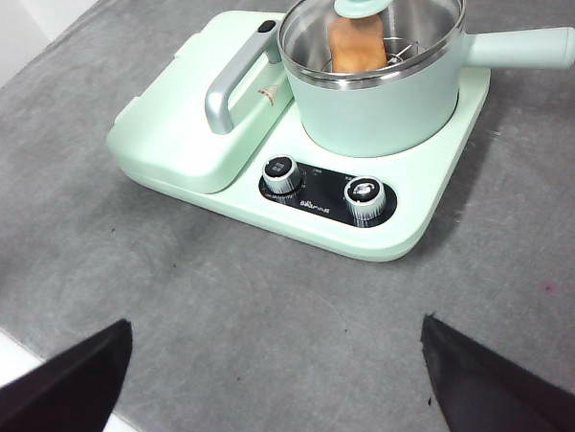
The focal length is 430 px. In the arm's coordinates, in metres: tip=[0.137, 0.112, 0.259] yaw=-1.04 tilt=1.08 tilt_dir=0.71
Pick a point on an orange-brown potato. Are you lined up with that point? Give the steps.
Orange-brown potato: pixel (355, 43)
Going straight down, the gripper lands: below the image
Error right in the image ≈ 0.039 m
Error up in the image ≈ 0.299 m
Image right, in the arm's axes = (cos(yaw), sin(yaw)) = (cos(-1.04), sin(-1.04)) = (0.506, -0.862)
Image up, in the arm's axes = (-sin(yaw), cos(yaw)) = (0.862, 0.506)
Move = error right × image right + error up × image up = 0.039 × (0.506, -0.862) + 0.299 × (0.862, 0.506) = (0.277, 0.118) m
New position = tip + move = (0.137, 0.112) + (0.277, 0.118) = (0.414, 0.230) m
Length of the move = √(0.277² + 0.118²) = 0.301 m
Lined up (within 0.02 m)? 0.301 ≥ 0.02, so no
